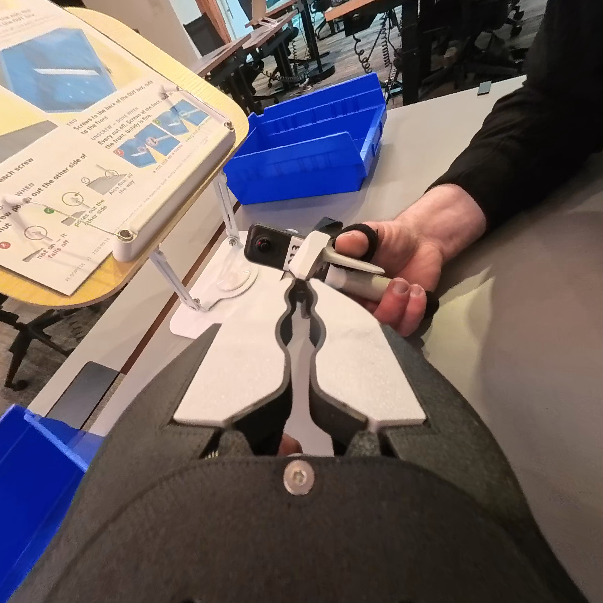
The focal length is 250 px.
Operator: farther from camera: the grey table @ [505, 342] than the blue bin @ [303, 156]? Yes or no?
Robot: no
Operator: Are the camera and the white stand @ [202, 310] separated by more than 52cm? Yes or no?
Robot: no
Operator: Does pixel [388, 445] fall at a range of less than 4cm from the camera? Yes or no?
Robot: no
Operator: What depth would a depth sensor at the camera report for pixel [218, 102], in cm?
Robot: Pixel [218, 102] sits about 34cm away.
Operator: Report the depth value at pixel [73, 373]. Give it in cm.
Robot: Roughly 42cm from the viewpoint.
